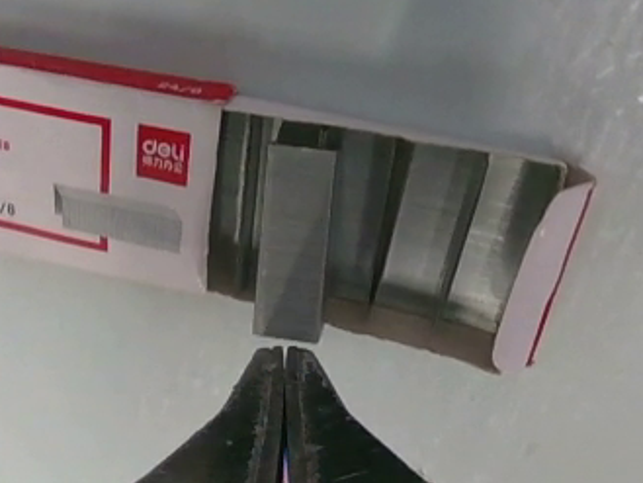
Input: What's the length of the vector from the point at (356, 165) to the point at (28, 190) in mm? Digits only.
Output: 63
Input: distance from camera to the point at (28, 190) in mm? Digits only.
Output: 144
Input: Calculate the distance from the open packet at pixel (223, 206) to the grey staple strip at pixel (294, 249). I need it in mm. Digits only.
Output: 15
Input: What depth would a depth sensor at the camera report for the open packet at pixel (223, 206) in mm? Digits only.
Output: 138
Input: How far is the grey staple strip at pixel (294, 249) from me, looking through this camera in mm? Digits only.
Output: 141
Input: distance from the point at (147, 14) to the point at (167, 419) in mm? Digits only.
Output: 90
